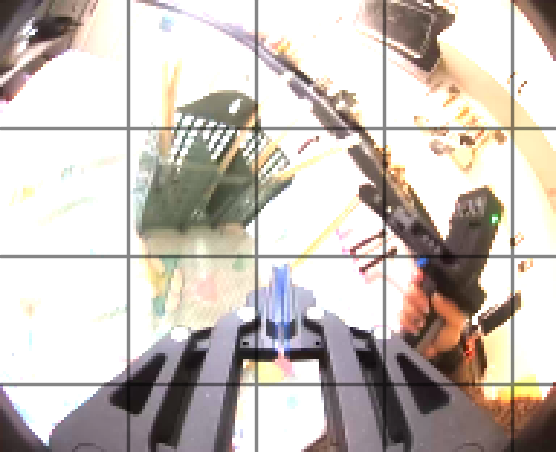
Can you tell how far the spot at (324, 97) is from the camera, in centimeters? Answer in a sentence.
By my estimate, the spot at (324, 97) is 115.0 centimeters from the camera.
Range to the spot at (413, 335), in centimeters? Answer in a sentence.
Looking through the camera, the spot at (413, 335) is about 17.3 centimeters away.
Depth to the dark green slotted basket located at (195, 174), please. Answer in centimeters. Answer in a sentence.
From the lens, the dark green slotted basket located at (195, 174) is about 18.0 centimeters away.
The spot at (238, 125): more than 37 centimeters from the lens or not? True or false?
False.
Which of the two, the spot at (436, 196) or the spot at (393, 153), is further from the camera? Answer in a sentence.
Out of the spot at (436, 196) and the spot at (393, 153), the one further from the camera is the spot at (393, 153).
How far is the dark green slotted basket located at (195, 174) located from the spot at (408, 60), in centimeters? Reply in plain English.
Straight-line distance, the dark green slotted basket located at (195, 174) to the spot at (408, 60): 139.6 centimeters.
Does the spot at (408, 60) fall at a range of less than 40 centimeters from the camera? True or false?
False.
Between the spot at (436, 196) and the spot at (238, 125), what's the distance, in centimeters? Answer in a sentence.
distance from the spot at (436, 196) to the spot at (238, 125) is roughly 104.8 centimeters
